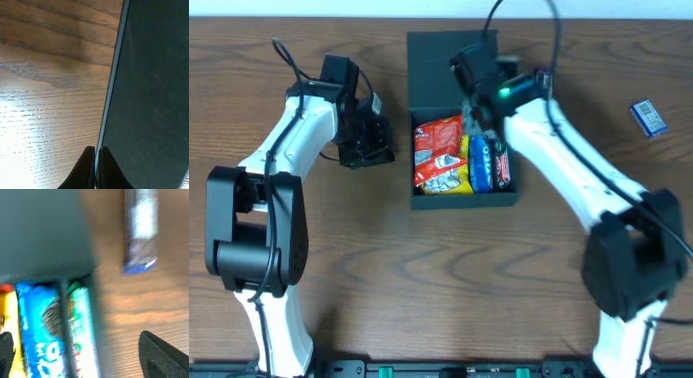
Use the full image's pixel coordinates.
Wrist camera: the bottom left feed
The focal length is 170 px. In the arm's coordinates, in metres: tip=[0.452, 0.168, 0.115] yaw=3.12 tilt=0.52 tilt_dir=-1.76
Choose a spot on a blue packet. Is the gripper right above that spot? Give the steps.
Blue packet: pixel (43, 333)
Where the gripper would land: (66, 323)
Offset right in the picture ≈ -0.024 m
Offset up in the picture ≈ -0.011 m
Picture right, in the arm's axes = (cos(yaw), sin(yaw)) = (cos(3.12), sin(3.12)) = (-1.000, 0.022)
Picture up, in the arm's axes = (-sin(yaw), cos(yaw)) = (-0.022, -1.000)
Move = offset right · picture right + offset up · picture up = -0.024 · (-1.000, 0.022) + (-0.011) · (-0.022, -1.000) = (0.024, 0.010) m
Target = tip + move = (0.452, 0.168) + (0.024, 0.010) = (0.476, 0.178) m
Length of the move = √(0.024² + 0.010²) = 0.026 m
Lined up (within 0.02 m)? 0.026 ≥ 0.02, so no
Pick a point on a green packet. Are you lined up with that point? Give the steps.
Green packet: pixel (81, 322)
Where the gripper would land: (66, 323)
Offset right in the picture ≈ 0.016 m
Offset up in the picture ≈ -0.002 m
Picture right, in the arm's axes = (cos(yaw), sin(yaw)) = (cos(3.12), sin(3.12)) = (-1.000, 0.022)
Picture up, in the arm's axes = (-sin(yaw), cos(yaw)) = (-0.022, -1.000)
Move = offset right · picture right + offset up · picture up = 0.016 · (-1.000, 0.022) + (-0.002) · (-0.022, -1.000) = (-0.016, 0.002) m
Target = tip + move = (0.452, 0.168) + (-0.016, 0.002) = (0.436, 0.170) m
Length of the move = √((-0.016)² + 0.002²) = 0.016 m
Lined up (within 0.02 m)? 0.016 < 0.02, so yes
